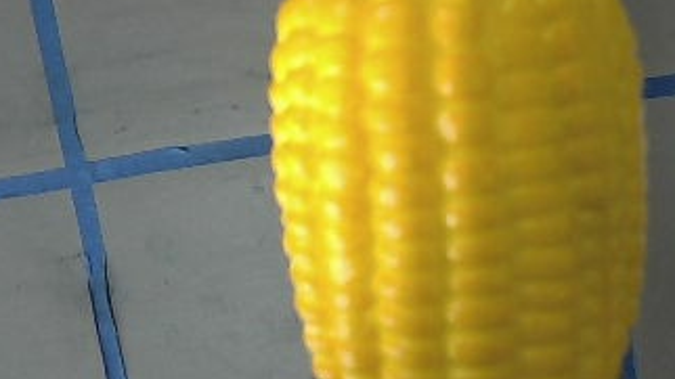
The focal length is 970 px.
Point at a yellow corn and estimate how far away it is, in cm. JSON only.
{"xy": [455, 91], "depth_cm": 11.4}
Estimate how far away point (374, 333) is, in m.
0.122
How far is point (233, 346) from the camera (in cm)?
45.9
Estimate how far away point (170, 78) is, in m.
0.444
